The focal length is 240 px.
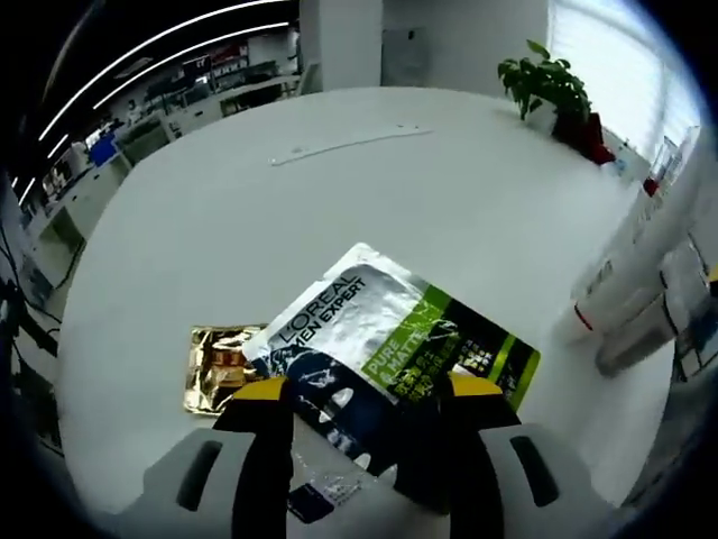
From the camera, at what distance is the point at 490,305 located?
152mm

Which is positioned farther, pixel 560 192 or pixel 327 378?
pixel 560 192

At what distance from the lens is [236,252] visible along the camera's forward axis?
0.618ft

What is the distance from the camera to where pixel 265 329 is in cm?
14.1

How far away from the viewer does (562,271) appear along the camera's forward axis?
171mm

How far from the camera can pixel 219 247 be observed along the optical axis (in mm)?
193

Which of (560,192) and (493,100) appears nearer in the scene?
(560,192)

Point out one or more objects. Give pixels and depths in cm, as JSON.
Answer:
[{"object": "white tabletop", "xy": [393, 191], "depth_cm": 23.9}, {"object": "gold sachet", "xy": [219, 362], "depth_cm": 12.7}, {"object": "silver-green sachet", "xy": [393, 331], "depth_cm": 13.8}]

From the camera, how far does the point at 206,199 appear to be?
9.79 inches

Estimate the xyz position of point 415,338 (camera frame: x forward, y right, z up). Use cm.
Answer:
(13.5, 3.1, -4.1)

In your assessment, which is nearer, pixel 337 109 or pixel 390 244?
pixel 390 244

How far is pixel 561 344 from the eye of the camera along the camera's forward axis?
0.418 ft

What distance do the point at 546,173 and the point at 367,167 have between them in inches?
13.13

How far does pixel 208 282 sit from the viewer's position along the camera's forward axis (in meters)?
0.17

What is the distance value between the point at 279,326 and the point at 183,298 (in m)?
0.10

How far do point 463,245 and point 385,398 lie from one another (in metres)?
0.14

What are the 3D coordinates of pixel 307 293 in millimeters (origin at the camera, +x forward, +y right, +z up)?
(158, -38, -17)

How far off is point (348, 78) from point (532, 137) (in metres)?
2.48
